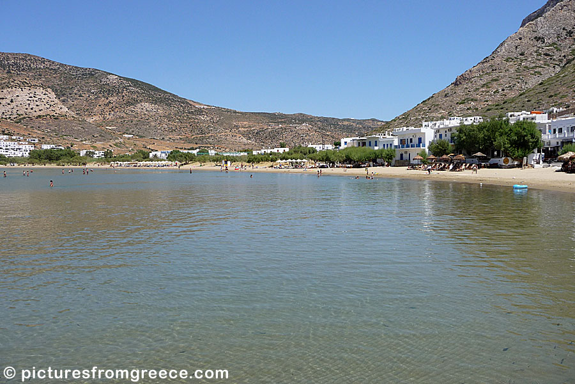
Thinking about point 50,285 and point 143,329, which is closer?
point 143,329

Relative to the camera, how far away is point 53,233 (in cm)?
1741

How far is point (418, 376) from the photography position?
236 inches

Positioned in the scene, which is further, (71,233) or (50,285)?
(71,233)

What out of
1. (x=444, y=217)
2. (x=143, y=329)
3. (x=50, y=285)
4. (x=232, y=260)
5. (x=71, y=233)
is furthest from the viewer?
(x=444, y=217)

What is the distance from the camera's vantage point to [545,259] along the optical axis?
1208 centimetres

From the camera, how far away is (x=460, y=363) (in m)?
6.33

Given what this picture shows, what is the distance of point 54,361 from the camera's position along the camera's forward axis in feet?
21.4

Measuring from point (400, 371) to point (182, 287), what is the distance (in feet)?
17.7

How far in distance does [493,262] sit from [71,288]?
1020 centimetres

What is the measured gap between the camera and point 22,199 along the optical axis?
1321 inches

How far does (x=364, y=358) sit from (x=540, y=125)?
221 feet

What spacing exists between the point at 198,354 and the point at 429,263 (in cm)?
725

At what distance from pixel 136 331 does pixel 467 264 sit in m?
8.33

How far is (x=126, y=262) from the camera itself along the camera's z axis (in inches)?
487

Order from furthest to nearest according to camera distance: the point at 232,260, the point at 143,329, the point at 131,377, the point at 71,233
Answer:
the point at 71,233 > the point at 232,260 > the point at 143,329 > the point at 131,377

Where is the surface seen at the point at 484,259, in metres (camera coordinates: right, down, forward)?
(5.25, 1.80, 12.32)

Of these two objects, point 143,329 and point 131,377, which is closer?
point 131,377

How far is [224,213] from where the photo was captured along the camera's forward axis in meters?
23.8

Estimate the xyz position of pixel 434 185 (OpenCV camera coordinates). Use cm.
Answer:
(1370, -57, 4319)

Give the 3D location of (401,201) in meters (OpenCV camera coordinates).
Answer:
(7.22, 0.59, 29.25)

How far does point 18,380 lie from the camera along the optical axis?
19.9ft

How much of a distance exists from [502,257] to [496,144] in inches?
1940
